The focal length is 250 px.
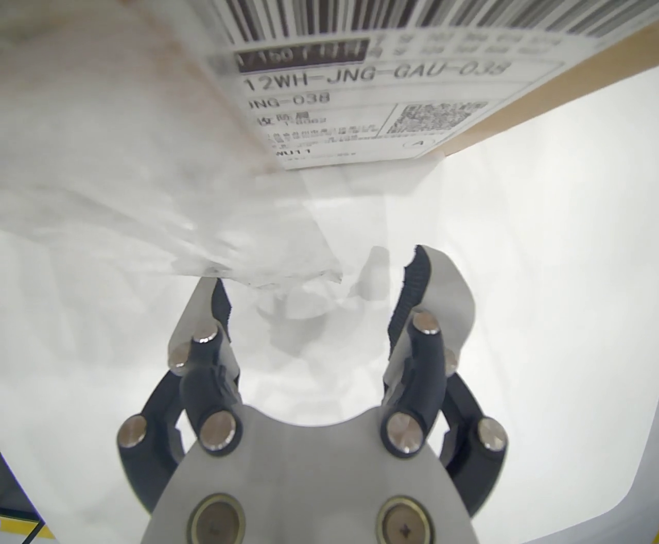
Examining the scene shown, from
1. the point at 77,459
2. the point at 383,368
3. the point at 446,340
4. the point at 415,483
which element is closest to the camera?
the point at 415,483

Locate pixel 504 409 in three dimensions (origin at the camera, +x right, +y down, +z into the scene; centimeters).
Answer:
(13.5, 10.3, 16.3)

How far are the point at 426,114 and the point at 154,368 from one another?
20.7 centimetres

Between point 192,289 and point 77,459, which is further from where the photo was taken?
point 77,459

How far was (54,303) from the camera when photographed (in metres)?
0.16

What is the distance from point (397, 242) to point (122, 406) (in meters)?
0.22

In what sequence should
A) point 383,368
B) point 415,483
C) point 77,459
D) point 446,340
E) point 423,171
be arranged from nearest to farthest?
1. point 415,483
2. point 446,340
3. point 423,171
4. point 383,368
5. point 77,459

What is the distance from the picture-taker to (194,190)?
138 millimetres

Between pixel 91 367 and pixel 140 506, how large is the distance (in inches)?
5.55

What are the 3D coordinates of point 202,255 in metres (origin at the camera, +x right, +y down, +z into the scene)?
(-0.070, -0.006, 0.149)

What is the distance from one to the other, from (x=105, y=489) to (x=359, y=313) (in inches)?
10.50

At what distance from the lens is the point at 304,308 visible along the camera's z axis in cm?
15.3

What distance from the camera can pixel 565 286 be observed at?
0.15 meters

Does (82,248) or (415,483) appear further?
(82,248)

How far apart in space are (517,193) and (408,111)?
0.385ft

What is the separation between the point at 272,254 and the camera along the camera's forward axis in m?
0.15

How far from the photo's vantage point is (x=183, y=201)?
14.0cm

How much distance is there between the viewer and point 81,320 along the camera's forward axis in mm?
159

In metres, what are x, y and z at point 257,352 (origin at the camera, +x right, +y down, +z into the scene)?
(-0.039, 0.057, 0.160)

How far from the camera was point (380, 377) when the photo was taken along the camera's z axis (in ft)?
0.53

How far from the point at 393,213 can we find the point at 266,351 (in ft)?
0.39

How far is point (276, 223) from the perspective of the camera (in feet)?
0.47

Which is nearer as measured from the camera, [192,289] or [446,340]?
[446,340]
